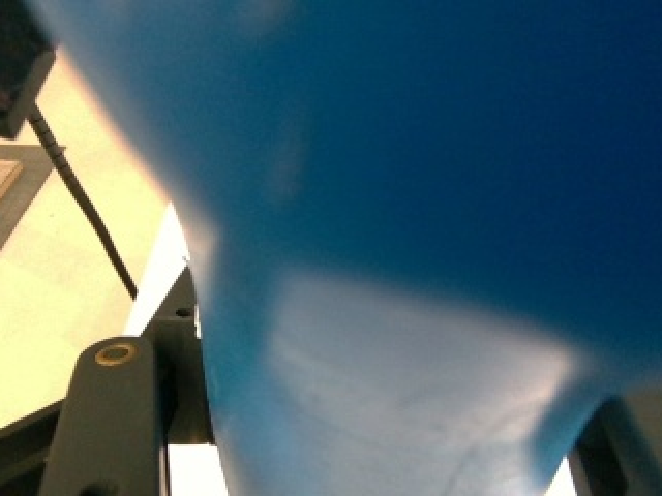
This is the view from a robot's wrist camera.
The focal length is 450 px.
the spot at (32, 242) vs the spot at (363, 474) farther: the spot at (32, 242)
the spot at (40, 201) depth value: 77.3 centimetres
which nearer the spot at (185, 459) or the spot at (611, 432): the spot at (611, 432)
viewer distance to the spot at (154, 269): 34.8 centimetres
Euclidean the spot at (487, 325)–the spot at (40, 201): 90.3 centimetres
